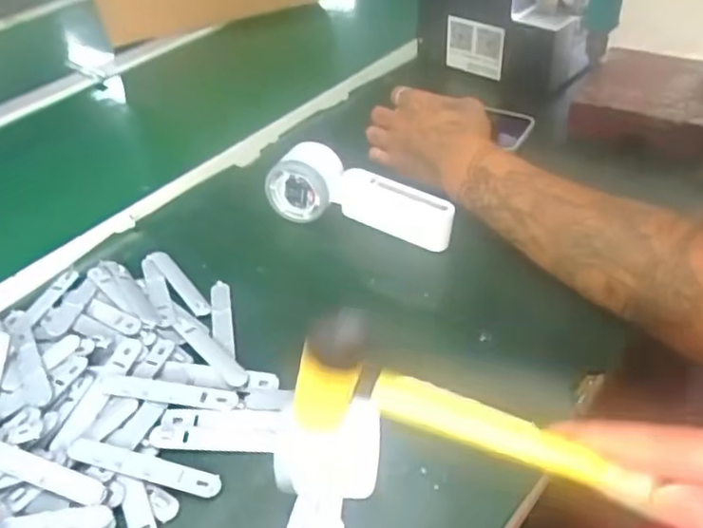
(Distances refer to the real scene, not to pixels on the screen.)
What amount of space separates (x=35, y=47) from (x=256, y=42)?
1.254 feet

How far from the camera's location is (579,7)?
781 mm

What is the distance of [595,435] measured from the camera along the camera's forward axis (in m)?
0.26

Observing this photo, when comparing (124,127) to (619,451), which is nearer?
(619,451)

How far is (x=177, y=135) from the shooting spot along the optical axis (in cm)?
103.2

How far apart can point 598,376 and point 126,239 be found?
1.296 feet

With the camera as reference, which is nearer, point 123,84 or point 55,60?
point 123,84

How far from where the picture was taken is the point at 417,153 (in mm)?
593

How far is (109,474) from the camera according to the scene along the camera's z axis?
391mm

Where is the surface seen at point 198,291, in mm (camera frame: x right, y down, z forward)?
(-124, 22, 525)

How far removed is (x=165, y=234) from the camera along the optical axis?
56.8 cm

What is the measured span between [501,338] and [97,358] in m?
0.29

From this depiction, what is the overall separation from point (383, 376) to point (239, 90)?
838 mm

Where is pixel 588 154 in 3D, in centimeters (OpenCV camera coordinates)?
(23.8, -11.0, 65.3)

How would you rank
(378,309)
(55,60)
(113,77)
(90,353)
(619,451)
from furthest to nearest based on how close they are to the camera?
(55,60)
(113,77)
(378,309)
(90,353)
(619,451)

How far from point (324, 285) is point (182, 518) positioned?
0.714 ft

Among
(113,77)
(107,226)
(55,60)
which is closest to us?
(107,226)

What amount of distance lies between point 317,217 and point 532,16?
373mm

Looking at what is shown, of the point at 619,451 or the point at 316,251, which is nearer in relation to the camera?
the point at 619,451

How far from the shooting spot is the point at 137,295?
1.704ft

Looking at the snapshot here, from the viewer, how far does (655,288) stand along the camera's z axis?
1.413 ft

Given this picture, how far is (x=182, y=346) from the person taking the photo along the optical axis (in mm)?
479

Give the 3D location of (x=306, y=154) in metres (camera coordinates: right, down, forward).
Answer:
(-0.041, -0.100, 0.594)
